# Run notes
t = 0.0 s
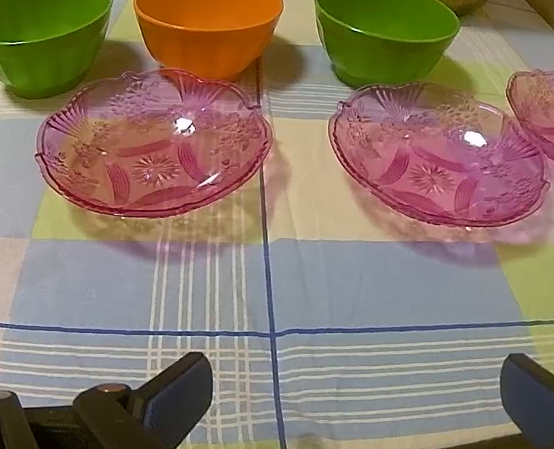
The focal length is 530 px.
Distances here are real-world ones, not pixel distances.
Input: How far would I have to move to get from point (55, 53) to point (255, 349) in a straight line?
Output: 32.4 centimetres.
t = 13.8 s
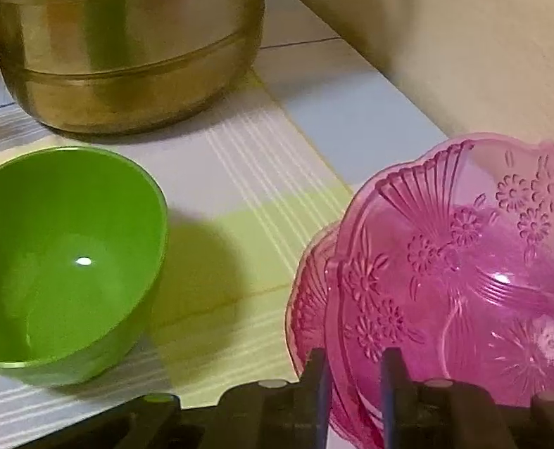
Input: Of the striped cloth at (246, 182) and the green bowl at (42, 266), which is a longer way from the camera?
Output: The striped cloth.
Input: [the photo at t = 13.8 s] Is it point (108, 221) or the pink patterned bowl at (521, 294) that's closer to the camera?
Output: The pink patterned bowl at (521, 294).
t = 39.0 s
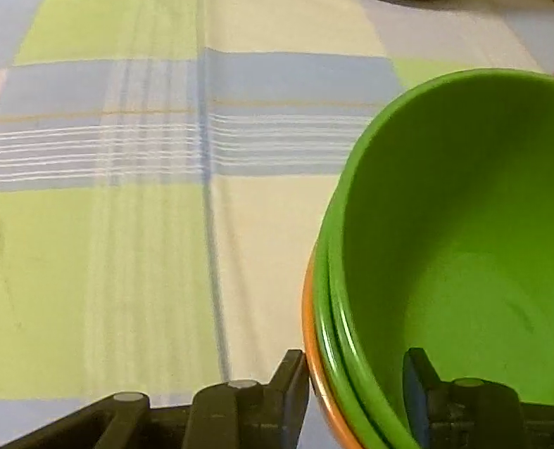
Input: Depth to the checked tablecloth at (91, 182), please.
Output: 35.5 centimetres.
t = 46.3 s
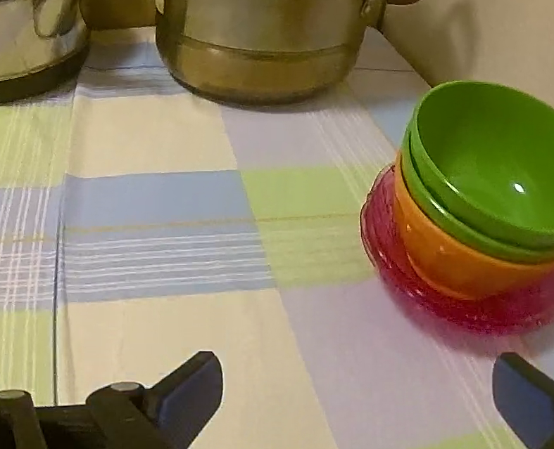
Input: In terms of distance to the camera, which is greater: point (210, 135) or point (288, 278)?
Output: Point (210, 135).
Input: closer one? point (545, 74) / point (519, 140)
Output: Point (519, 140).
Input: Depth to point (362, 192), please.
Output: 49.5 centimetres.
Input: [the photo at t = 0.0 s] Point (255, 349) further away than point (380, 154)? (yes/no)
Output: No.
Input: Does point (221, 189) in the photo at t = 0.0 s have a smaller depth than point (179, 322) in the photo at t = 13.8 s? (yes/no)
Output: No.
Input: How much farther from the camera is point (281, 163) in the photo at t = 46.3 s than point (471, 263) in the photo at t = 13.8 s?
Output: 30.1 centimetres.
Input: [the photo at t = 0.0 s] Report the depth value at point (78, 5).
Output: 51.5 centimetres.
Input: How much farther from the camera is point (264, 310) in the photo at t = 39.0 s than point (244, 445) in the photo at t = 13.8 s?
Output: 22.3 centimetres.
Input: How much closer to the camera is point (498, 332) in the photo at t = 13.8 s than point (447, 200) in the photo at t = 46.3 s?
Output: 9.5 centimetres.
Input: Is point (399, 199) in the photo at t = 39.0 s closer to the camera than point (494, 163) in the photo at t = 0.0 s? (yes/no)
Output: Yes.
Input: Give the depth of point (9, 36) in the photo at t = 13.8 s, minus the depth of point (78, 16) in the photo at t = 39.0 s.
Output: -11.5 centimetres.
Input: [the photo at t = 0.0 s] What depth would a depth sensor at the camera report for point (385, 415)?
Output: 29.2 centimetres.
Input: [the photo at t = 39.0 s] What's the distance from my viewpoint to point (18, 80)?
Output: 41.2 centimetres.
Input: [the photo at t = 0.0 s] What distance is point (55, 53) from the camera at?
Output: 43.7 centimetres.
